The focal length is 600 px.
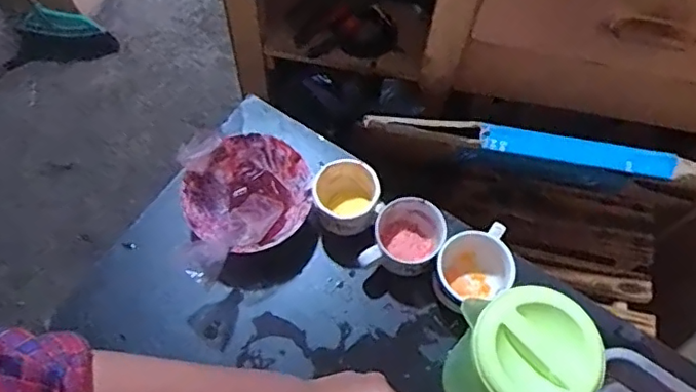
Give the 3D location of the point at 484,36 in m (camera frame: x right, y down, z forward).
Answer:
(0.180, -0.211, 0.791)

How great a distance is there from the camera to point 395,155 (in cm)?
91.6

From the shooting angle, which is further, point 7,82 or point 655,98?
point 7,82

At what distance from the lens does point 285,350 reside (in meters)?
0.702

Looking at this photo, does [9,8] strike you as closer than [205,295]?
No

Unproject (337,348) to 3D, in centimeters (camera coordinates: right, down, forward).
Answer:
(-1.3, 18.1, 71.0)

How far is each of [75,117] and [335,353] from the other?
140.5 centimetres

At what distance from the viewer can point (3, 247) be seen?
161.9cm

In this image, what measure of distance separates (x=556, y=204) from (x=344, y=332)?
0.416 m

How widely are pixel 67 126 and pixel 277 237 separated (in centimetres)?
131.9

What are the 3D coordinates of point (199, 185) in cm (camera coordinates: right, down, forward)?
(-18.6, -1.4, 75.0)

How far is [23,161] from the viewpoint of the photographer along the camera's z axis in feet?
5.740

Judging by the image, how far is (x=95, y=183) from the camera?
5.566ft

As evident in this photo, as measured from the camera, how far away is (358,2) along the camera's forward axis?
90.2cm

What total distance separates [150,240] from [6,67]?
140.9cm

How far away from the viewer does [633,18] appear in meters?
0.704

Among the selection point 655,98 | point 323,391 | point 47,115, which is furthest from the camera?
point 47,115

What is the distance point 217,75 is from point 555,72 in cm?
116.1

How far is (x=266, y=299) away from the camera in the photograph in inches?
28.74

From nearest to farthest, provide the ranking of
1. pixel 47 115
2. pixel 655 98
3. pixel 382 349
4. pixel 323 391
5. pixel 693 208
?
pixel 323 391 < pixel 382 349 < pixel 655 98 < pixel 693 208 < pixel 47 115

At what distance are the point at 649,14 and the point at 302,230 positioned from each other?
480 mm

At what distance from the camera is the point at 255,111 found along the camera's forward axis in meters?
0.821

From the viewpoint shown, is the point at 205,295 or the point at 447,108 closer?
the point at 205,295
